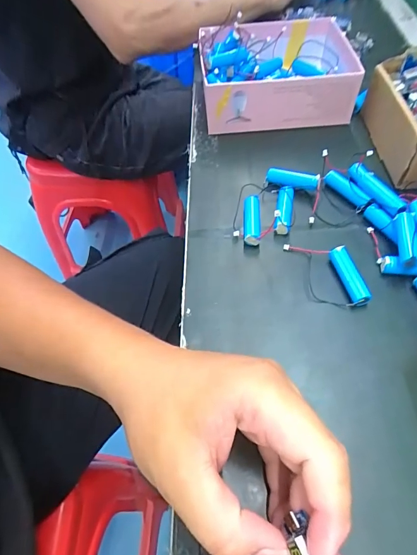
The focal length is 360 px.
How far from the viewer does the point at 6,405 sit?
1.157ft

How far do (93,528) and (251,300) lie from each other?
1.404 ft

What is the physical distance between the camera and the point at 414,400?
24.1 cm

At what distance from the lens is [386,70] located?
38.4cm

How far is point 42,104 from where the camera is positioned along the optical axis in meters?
0.696

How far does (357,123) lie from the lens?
1.379 feet

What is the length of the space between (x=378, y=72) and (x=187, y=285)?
12.06 inches

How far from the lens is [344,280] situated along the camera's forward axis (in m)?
0.283

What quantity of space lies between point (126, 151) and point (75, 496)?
0.640m

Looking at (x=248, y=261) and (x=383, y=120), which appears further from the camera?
(x=383, y=120)

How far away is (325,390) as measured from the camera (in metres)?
0.253

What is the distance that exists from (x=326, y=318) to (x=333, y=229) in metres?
0.092

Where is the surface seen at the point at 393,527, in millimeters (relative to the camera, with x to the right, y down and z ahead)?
(105, 142, 205)

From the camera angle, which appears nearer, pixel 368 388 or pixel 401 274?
pixel 368 388

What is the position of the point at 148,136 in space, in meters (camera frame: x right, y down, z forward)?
(-0.132, -0.312, 0.803)

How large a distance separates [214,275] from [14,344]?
158mm

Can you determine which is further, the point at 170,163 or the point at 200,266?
the point at 170,163

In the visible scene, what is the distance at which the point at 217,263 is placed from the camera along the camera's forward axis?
1.019 ft

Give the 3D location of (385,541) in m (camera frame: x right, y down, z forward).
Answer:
(0.099, 0.148, 0.203)

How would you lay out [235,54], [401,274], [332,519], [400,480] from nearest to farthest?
[332,519] → [400,480] → [401,274] → [235,54]

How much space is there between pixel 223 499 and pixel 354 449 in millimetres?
110

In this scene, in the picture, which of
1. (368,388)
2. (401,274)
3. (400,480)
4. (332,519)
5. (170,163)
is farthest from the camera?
(170,163)

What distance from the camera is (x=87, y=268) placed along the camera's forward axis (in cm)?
51.9
